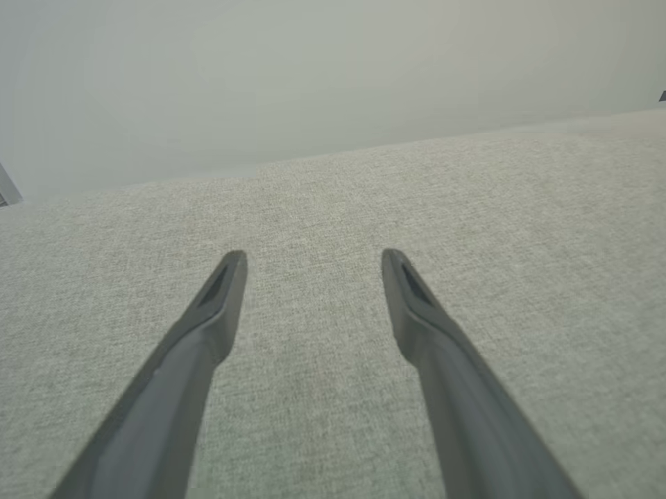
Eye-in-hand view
Between the point at (147, 436) and the point at (326, 134), the one that lies farther from the camera is the point at (326, 134).
The estimated depth of the pale wall seen at (272, 76) from the camera is 46cm.
The depth of the point at (39, 416) is 11cm.
Taking depth into account, the point at (188, 342) and the pale wall seen at (272, 76) are 48cm apart.
Relative to the camera, the point at (188, 342) sits at a depth of 7cm.
Between the point at (69, 181) and the point at (276, 429), the one closer to the camera is the point at (276, 429).
The point at (328, 386) is at a depth of 12cm.
The distance from the point at (326, 134) to the point at (69, 181) is 41cm.
